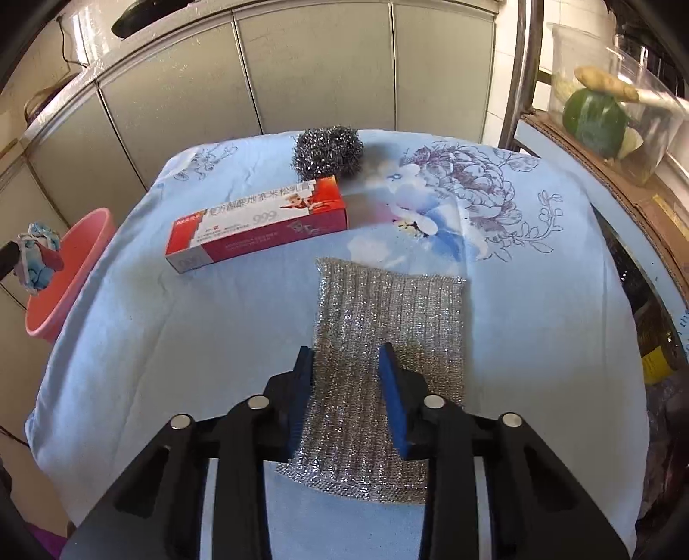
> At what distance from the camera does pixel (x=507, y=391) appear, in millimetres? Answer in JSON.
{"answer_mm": 116}
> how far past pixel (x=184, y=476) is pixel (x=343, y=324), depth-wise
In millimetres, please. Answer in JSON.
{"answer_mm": 99}
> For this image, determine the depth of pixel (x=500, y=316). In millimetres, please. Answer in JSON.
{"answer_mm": 141}
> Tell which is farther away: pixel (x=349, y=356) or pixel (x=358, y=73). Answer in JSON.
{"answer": "pixel (x=358, y=73)"}
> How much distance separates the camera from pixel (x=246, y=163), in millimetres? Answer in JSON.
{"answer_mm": 260}
